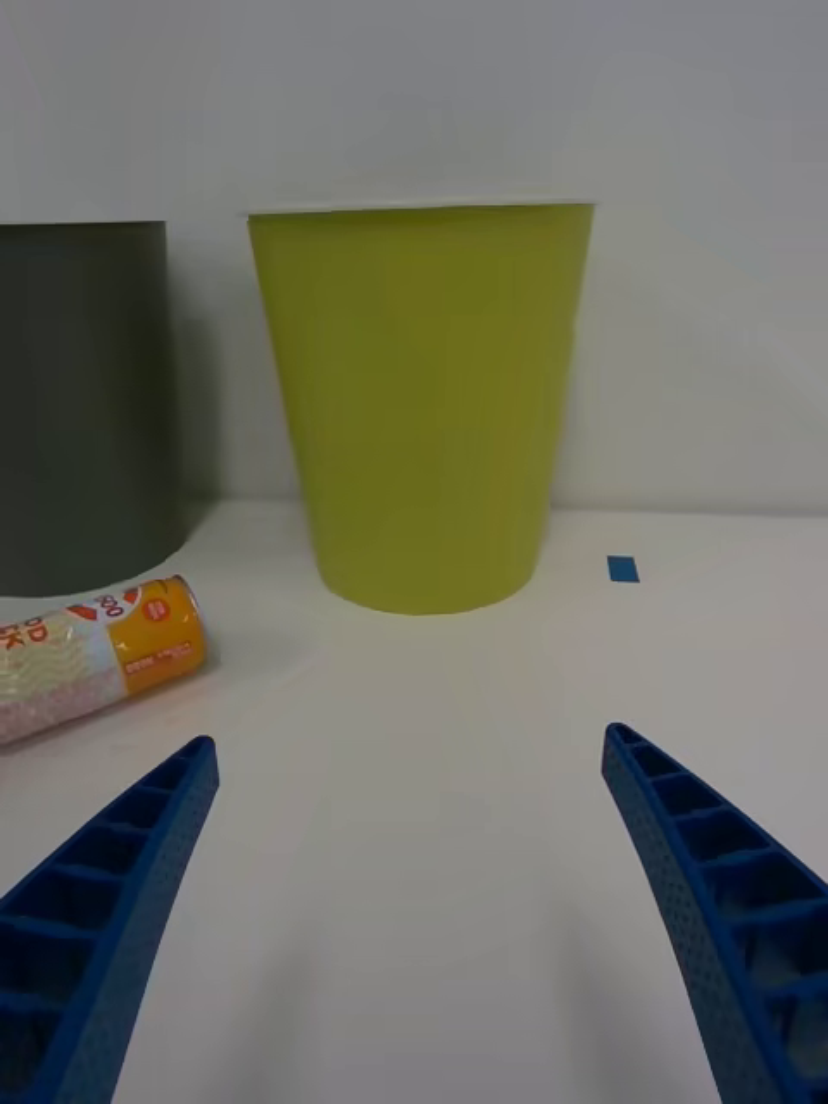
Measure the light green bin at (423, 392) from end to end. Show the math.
Physical span ≈ 22.5 cm
Opposite edges: (419, 210), (433, 611)
Span in the image = √((433 − 419)² + (611 − 210)²) = 401 px
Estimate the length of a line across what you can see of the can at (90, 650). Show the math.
Physical span ≈ 5.1 cm
Opposite edges: (76, 605), (108, 703)
Span in the image = √((108 − 76)² + (703 − 605)²) = 103 px
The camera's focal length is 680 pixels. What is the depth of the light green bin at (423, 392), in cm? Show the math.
Distance = focal length × physical span ÷ span in the image = 680 × 22.5 ÷ 401 = 38.2 cm
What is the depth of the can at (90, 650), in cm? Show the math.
Distance = focal length × physical span ÷ span in the image = 680 × 5.1 ÷ 103 = 33.7 cm
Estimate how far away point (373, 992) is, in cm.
21.7
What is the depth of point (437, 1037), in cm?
20.5
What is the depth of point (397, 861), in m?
0.26
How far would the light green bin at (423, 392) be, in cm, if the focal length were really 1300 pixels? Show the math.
Distance = focal length × physical span ÷ span in the image = 1300 × 22.5 ÷ 401 = 72.9 cm
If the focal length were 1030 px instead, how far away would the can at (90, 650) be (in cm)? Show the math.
Distance = focal length × physical span ÷ span in the image = 1030 × 5.1 ÷ 103 = 51.0 cm
